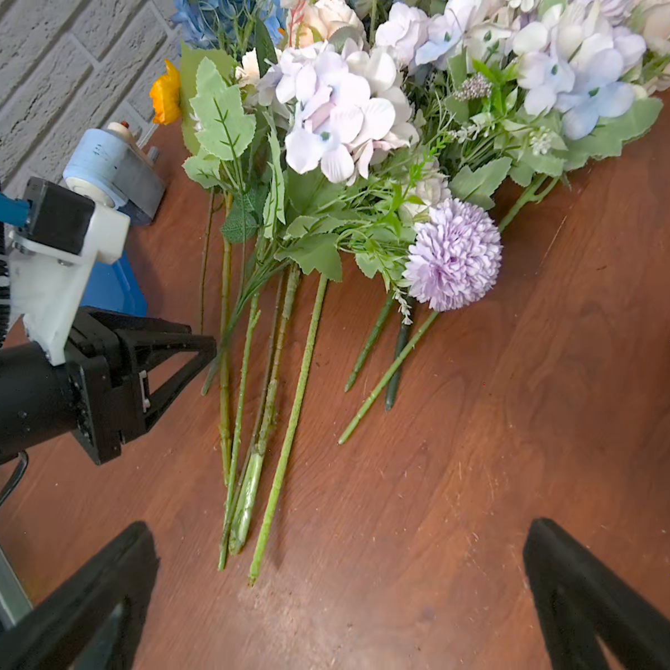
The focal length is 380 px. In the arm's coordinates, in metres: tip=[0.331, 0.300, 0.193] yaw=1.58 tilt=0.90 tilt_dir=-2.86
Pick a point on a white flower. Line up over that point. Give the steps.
White flower: pixel (403, 31)
Going straight down, the gripper lands at: (423, 509)
Error right in the picture ~ 0.027 m (measured in the arm's xy plane; from this camera angle, the point appears left of the landing spot)
Error up in the picture ~ 0.291 m
Picture right, in the arm's axes = (cos(yaw), sin(yaw)) = (cos(1.58), sin(1.58)) = (-0.009, 1.000)
Picture up, in the arm's axes = (-sin(yaw), cos(yaw)) = (-1.000, -0.009)
Move = error right * picture right + error up * picture up = 0.027 * (-0.009, 1.000) + 0.291 * (-1.000, -0.009) = (-0.291, 0.024) m
Goal = tip + move = (0.331, 0.300) + (-0.291, 0.024) = (0.040, 0.324) m
Distance to move = sqrt((-0.291)**2 + 0.024**2) = 0.292 m
Already lined up (within 0.02 m)? 0.292 >= 0.02, so no
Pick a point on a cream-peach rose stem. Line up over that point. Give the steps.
Cream-peach rose stem: pixel (317, 308)
Going straight down, the gripper lands at: (423, 509)
Error right in the picture ~ -0.078 m
Error up in the picture ~ 0.151 m
Picture right, in the arm's axes = (cos(yaw), sin(yaw)) = (cos(1.58), sin(1.58)) = (-0.009, 1.000)
Picture up, in the arm's axes = (-sin(yaw), cos(yaw)) = (-1.000, -0.009)
Move = error right * picture right + error up * picture up = -0.078 * (-0.009, 1.000) + 0.151 * (-1.000, -0.009) = (-0.150, -0.079) m
Goal = tip + move = (0.331, 0.300) + (-0.150, -0.079) = (0.181, 0.221) m
Distance to move = sqrt((-0.150)**2 + (-0.079)**2) = 0.170 m
Already lined up (within 0.02 m)? 0.170 >= 0.02, so no
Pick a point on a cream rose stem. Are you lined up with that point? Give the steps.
Cream rose stem: pixel (381, 322)
Going straight down, the gripper lands at: (423, 509)
Error right in the picture ~ -0.022 m
Error up in the picture ~ 0.129 m
Picture right, in the arm's axes = (cos(yaw), sin(yaw)) = (cos(1.58), sin(1.58)) = (-0.009, 1.000)
Picture up, in the arm's axes = (-sin(yaw), cos(yaw)) = (-1.000, -0.009)
Move = error right * picture right + error up * picture up = -0.022 * (-0.009, 1.000) + 0.129 * (-1.000, -0.009) = (-0.129, -0.023) m
Goal = tip + move = (0.331, 0.300) + (-0.129, -0.023) = (0.202, 0.277) m
Distance to move = sqrt((-0.129)**2 + (-0.023)**2) = 0.131 m
Lined up (within 0.02 m)? 0.131 >= 0.02, so no
